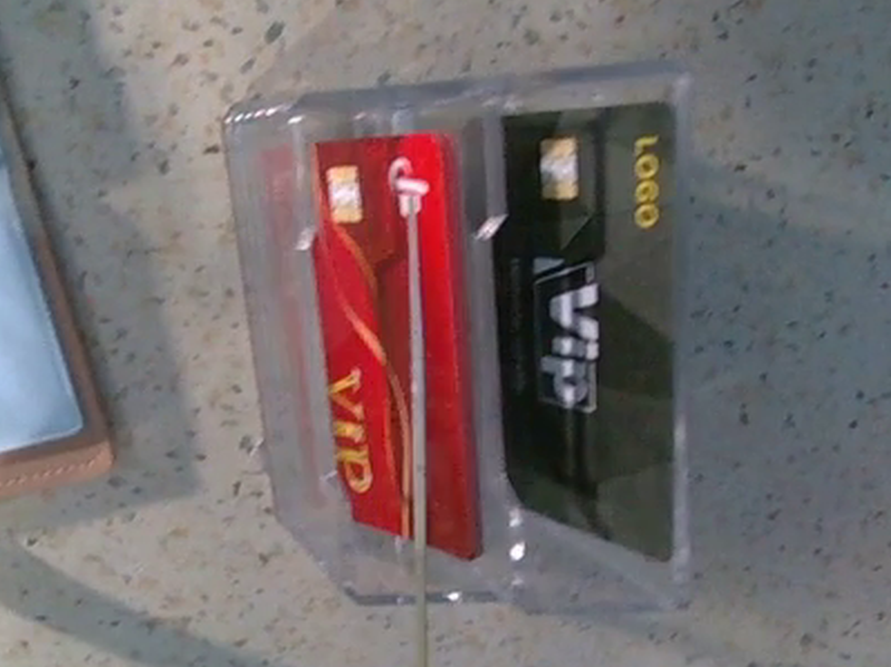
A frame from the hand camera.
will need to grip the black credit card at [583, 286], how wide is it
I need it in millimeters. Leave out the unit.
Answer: 32
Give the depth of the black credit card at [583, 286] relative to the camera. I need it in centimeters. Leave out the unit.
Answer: 15.9
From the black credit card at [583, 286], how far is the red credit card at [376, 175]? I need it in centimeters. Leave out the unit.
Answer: 4.5
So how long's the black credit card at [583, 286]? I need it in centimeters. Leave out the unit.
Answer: 8.0
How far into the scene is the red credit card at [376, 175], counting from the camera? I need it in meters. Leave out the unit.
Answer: 0.169
